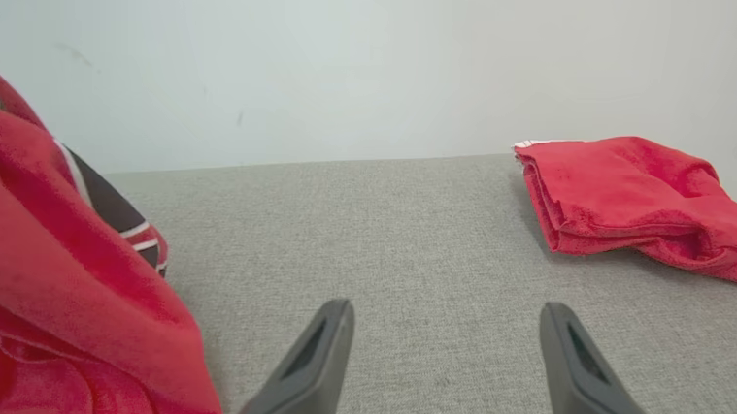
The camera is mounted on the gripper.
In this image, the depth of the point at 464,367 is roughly 209 mm.
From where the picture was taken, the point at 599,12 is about 566 mm away.
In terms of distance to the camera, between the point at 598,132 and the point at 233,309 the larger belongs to the point at 598,132.
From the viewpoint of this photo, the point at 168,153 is 645 mm away.
